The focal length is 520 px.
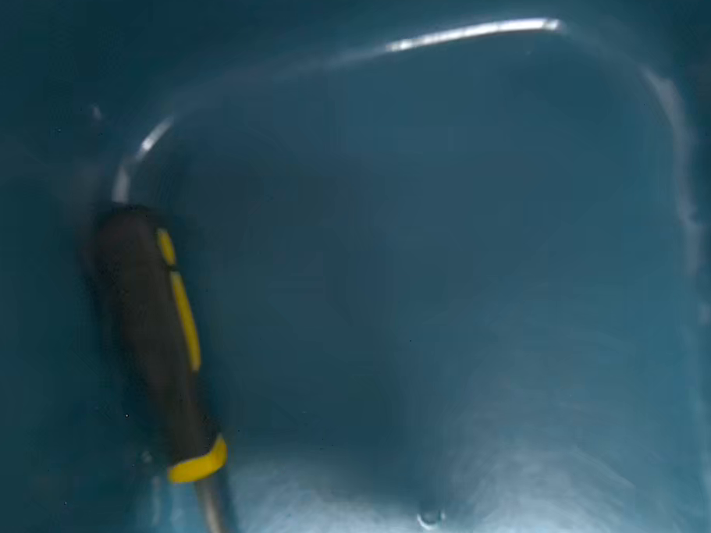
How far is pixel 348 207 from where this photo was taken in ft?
0.414

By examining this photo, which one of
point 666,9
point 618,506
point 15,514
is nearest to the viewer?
point 15,514

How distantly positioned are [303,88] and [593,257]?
0.249 feet

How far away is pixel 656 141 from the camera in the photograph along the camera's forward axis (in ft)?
0.407

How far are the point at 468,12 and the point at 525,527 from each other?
0.113 metres

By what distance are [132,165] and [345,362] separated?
0.224ft

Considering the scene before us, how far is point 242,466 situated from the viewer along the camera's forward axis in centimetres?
12.9

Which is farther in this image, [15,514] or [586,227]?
[586,227]

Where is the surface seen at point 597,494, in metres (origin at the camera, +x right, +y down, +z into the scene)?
(0.056, 0.051, 0.131)

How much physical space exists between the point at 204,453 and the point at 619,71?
12.1cm

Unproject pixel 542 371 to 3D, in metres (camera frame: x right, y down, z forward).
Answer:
(0.043, 0.023, 0.129)

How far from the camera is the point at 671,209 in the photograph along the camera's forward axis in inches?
4.95

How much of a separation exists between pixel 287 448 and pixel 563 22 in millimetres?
111

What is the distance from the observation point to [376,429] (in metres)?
0.130

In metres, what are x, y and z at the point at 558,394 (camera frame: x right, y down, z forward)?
(0.047, 0.028, 0.130)

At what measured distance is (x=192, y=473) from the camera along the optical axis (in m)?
0.115

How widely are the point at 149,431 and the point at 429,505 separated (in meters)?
0.070

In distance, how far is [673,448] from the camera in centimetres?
13.0

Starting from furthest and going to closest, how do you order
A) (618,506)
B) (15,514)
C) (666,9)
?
1. (618,506)
2. (666,9)
3. (15,514)

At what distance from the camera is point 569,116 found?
0.124 metres

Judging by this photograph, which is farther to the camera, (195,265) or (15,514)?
(195,265)

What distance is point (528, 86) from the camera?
4.86 inches
